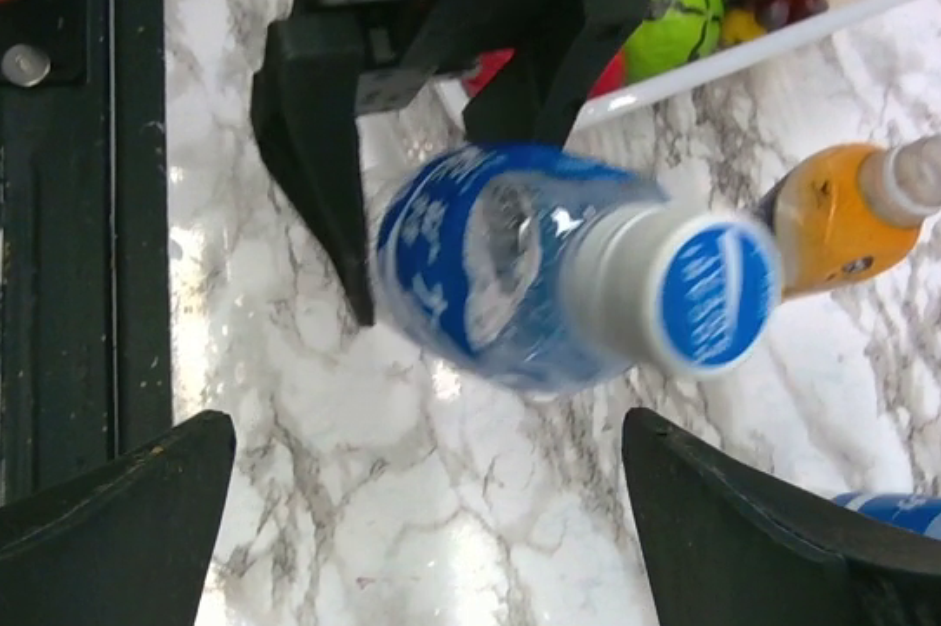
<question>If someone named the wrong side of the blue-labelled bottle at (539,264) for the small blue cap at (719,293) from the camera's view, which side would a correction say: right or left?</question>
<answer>Right</answer>
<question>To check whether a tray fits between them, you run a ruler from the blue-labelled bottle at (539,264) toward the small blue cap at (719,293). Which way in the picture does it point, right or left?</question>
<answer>Right</answer>
